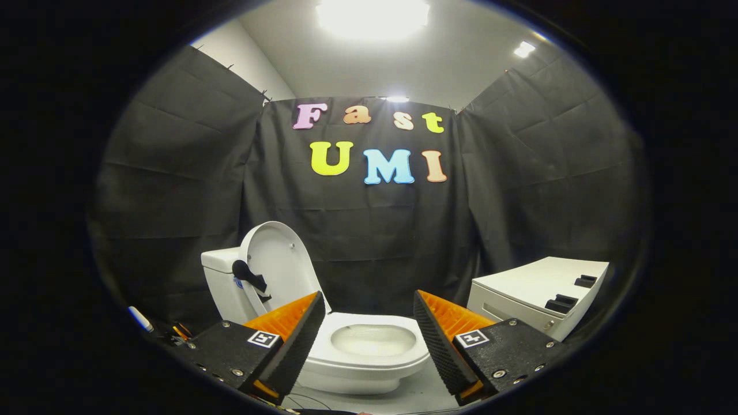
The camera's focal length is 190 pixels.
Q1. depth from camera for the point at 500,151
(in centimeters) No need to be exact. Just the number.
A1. 101

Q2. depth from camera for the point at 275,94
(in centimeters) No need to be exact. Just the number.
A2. 203

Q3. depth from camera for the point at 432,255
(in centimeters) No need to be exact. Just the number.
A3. 127

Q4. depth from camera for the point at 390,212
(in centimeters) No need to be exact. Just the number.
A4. 126

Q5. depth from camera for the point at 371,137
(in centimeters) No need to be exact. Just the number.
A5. 133

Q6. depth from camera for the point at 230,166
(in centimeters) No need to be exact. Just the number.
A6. 94

